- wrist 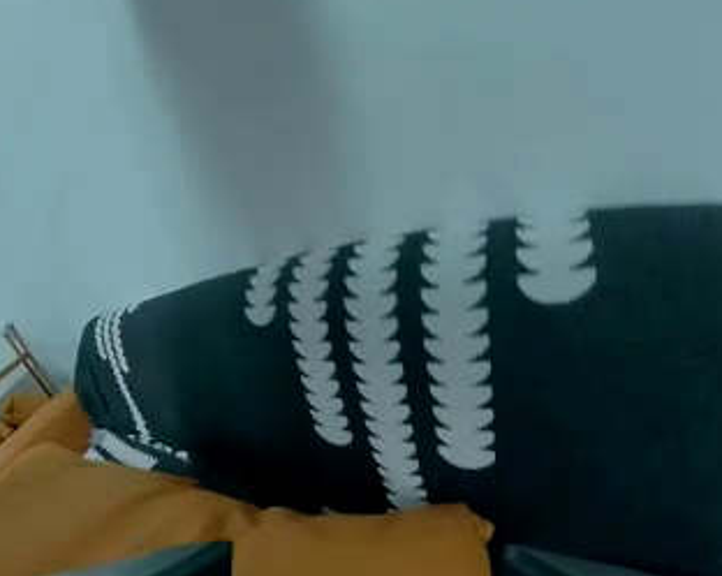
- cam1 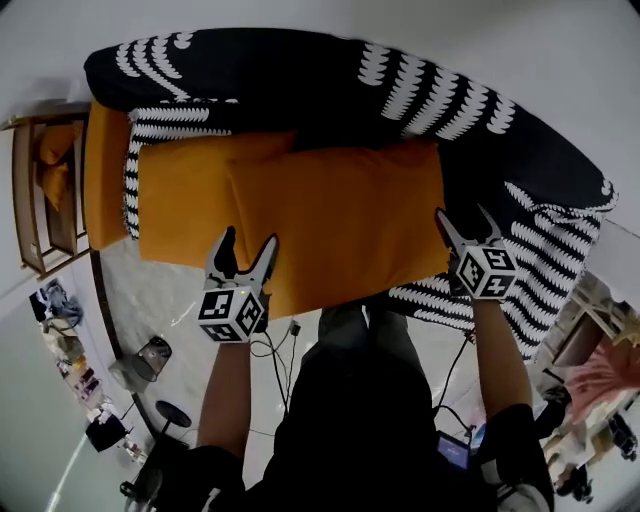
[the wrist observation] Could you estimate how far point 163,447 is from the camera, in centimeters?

62.7 cm

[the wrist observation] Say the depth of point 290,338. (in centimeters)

32.7 cm

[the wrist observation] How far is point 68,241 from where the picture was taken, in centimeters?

66.7 cm

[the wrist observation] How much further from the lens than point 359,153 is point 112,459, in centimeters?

39.1 cm

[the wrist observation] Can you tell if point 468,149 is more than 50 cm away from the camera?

no

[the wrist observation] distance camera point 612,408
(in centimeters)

17.7 cm

